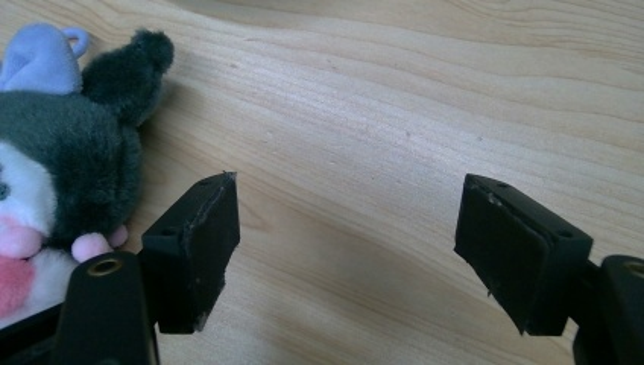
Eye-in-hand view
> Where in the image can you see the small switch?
not found
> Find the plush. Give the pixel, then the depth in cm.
(69, 166), 9.9 cm
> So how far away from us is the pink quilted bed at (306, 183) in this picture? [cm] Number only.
pink quilted bed not visible
